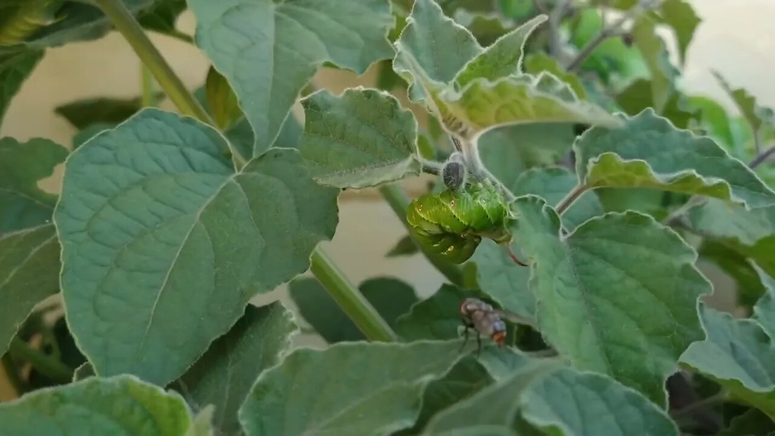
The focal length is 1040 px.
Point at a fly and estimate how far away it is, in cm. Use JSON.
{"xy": [487, 321], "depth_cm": 15.2}
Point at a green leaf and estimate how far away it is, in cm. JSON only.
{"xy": [177, 239], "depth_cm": 16.6}
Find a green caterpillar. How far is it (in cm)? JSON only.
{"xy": [459, 220], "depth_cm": 15.2}
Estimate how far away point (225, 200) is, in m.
0.175
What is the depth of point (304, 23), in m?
0.177
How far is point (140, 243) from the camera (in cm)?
16.4
